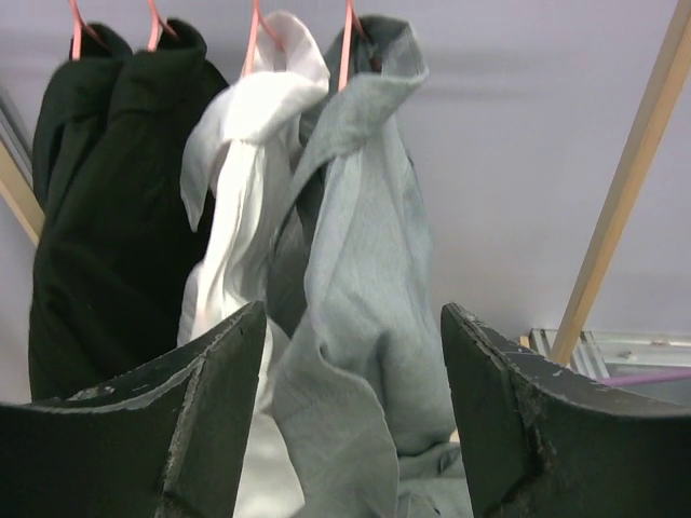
**Question:** Please give distance of the white shirt at x=254, y=140 from the rack at x=626, y=183. Answer in centimeters. Leave out the unit.
**Answer:** 27.6

**Question:** Please give distance of the spot at x=559, y=438 from the grey shirt at x=366, y=269. Answer in centimeters. Leave out the unit.
**Answer:** 16.7

**Question:** Please give distance of the spot at x=673, y=161 from the spot at x=183, y=135. Answer in centimeters. Leave out the unit.
**Answer:** 53.9

**Question:** Please give distance of the spot at x=293, y=355 from the spot at x=273, y=103. Answer in centimeters. Leave out the unit.
**Answer:** 13.7

**Question:** Please give distance of the spot at x=184, y=221 from the spot at x=418, y=178. Answer in centimeters. Leave out the unit.
**Answer:** 32.9

**Question:** Which is nearest the camera out of the grey shirt at x=366, y=269 and the spot at x=559, y=438?
**Answer:** spot at x=559, y=438

**Question:** Tell me how far into the scene the spot at x=418, y=178 sits, measured from the camera. Answer in centimeters. Leave out the unit.
**Answer:** 53.5

**Question:** Which of the two, the rack at x=626, y=183 or the white shirt at x=254, y=140, is further from the camera?
**Answer:** rack

